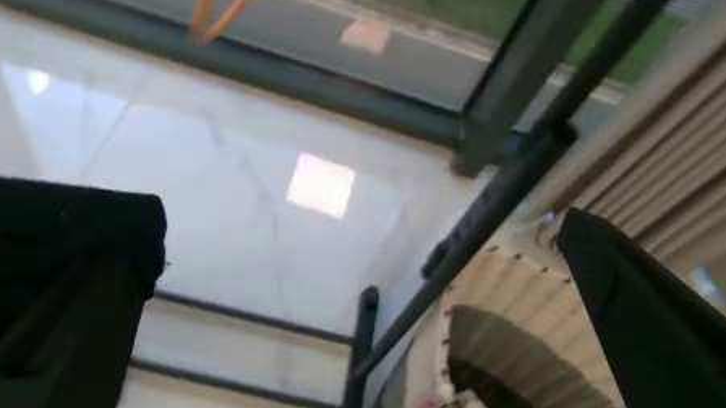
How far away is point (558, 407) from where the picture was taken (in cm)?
94.5

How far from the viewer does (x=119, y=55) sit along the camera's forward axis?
1.391 meters

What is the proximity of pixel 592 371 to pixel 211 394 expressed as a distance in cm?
69.5

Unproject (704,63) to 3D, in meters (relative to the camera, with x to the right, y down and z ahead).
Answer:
(0.631, -0.259, 1.030)

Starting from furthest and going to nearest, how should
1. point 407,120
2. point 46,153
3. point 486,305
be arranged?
point 407,120
point 46,153
point 486,305

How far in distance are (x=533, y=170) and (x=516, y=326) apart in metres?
0.459

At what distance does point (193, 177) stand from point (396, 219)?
52.8cm

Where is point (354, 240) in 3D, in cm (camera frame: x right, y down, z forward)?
(-2.3, 9.2, 130.7)

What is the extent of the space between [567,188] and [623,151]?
0.157 m

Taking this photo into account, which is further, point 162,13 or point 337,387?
point 162,13

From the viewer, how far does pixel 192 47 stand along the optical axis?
1408 mm

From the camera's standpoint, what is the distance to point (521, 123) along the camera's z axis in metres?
1.519

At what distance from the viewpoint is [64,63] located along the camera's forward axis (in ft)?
4.323

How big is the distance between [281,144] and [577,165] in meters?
0.733

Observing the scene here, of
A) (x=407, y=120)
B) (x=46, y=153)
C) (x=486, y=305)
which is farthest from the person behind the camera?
(x=407, y=120)

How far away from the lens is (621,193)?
4.175 feet

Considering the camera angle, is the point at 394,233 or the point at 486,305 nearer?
the point at 486,305

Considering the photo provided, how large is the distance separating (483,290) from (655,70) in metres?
0.577

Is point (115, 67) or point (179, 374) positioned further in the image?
point (115, 67)

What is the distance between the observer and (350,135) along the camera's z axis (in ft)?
4.921

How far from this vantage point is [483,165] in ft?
4.848

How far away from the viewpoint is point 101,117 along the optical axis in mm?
1266

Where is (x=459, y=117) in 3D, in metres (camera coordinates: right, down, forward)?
(0.273, -0.245, 1.532)
